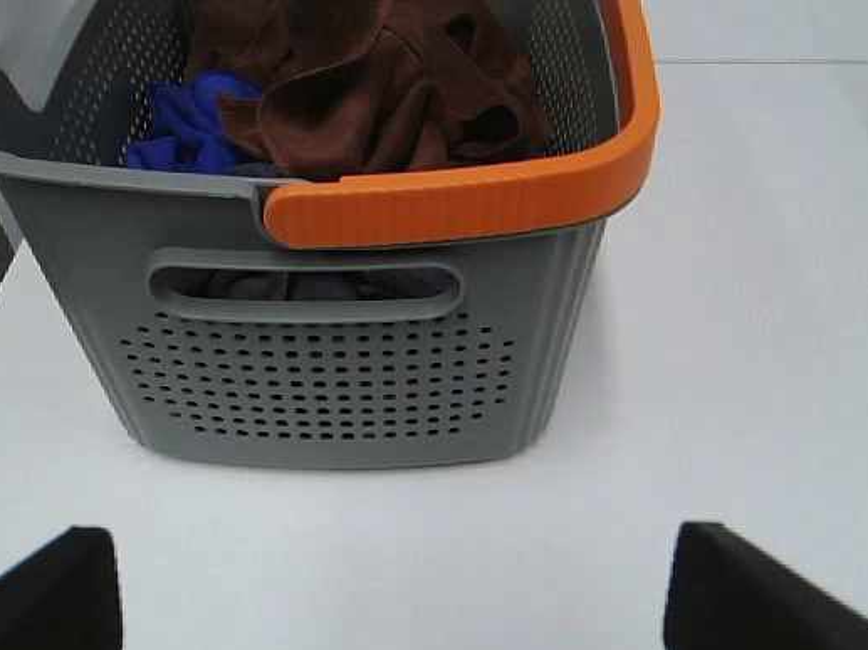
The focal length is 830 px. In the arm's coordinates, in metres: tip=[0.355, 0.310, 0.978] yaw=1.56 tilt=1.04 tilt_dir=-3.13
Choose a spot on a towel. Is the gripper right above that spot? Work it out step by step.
Towel: pixel (363, 83)
Spot straight below the gripper: below the picture
Offset right in the picture ≈ -0.016 m
Offset up in the picture ≈ 0.315 m
Picture right, in the arm's axes = (cos(yaw), sin(yaw)) = (cos(1.56), sin(1.56)) = (0.011, 1.000)
Picture up, in the arm's axes = (-sin(yaw), cos(yaw)) = (-1.000, 0.011)
Move = offset right · picture right + offset up · picture up = -0.016 · (0.011, 1.000) + 0.315 · (-1.000, 0.011) = (-0.315, -0.013) m
Target = tip + move = (0.355, 0.310) + (-0.315, -0.013) = (0.040, 0.297) m
Distance to move = √((-0.315)² + (-0.013)²) = 0.315 m
Lined up (within 0.02 m)? 0.315 ≥ 0.02, so no
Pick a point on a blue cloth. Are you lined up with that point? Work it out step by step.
Blue cloth: pixel (187, 120)
Spot straight below the gripper: below the picture
Offset right in the picture ≈ -0.122 m
Offset up in the picture ≈ 0.364 m
Picture right, in the arm's axes = (cos(yaw), sin(yaw)) = (cos(1.56), sin(1.56)) = (0.011, 1.000)
Picture up, in the arm's axes = (-sin(yaw), cos(yaw)) = (-1.000, 0.011)
Move = offset right · picture right + offset up · picture up = -0.122 · (0.011, 1.000) + 0.364 · (-1.000, 0.011) = (-0.365, -0.118) m
Target = tip + move = (0.355, 0.310) + (-0.365, -0.118) = (-0.010, 0.192) m
Distance to move = √((-0.365)² + (-0.118)²) = 0.384 m
Lined up (within 0.02 m)? 0.384 ≥ 0.02, so no
